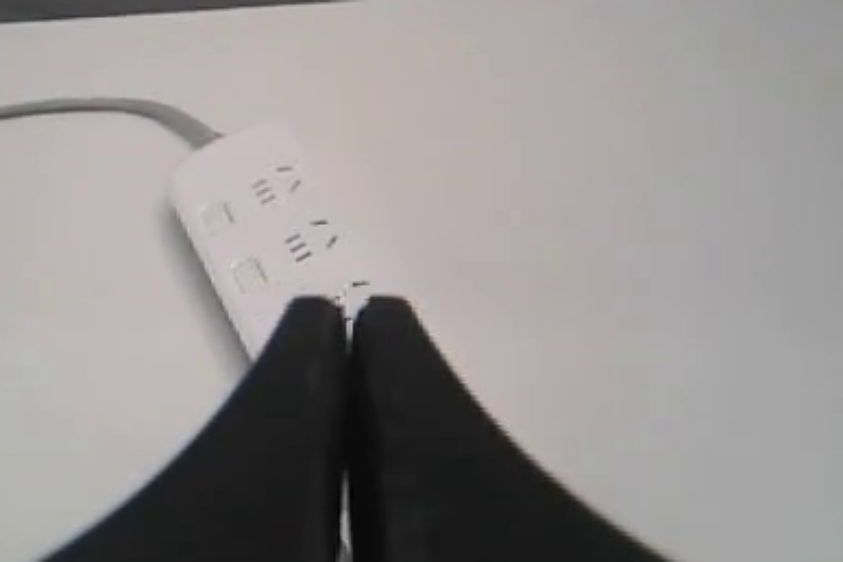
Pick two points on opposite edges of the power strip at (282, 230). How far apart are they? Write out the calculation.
Physical span ~ 6.4 cm
Edge pixels: (207, 269), (332, 206)
Span in the image = sqrt((332 - 207)**2 + (269 - 206)**2) = 140 px
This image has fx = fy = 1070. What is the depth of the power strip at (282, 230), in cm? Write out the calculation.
Distance = focal length * physical span / span in the image = 1070 * 6.4 / 140 = 48.9 cm
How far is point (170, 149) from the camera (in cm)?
59.9
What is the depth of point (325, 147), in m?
0.569
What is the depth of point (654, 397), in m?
0.426
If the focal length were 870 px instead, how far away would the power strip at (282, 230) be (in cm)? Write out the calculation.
Distance = focal length * physical span / span in the image = 870 * 6.4 / 140 = 39.8 cm
